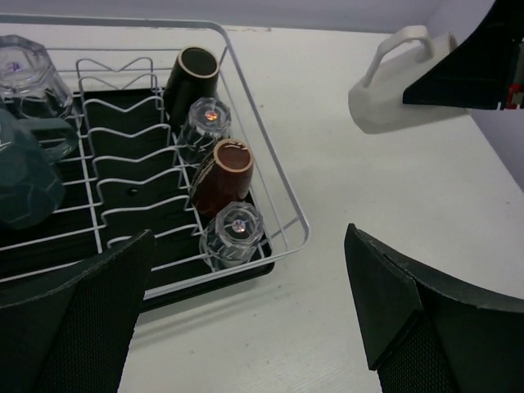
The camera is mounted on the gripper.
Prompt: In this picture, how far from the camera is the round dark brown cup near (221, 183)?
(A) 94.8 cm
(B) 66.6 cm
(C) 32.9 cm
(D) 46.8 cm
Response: C

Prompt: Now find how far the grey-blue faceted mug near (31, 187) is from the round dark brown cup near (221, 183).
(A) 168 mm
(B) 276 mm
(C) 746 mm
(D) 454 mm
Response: A

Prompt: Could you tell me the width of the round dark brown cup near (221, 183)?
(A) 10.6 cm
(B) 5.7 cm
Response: B

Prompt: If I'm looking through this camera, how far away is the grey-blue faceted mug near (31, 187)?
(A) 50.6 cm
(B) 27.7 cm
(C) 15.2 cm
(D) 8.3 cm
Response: B

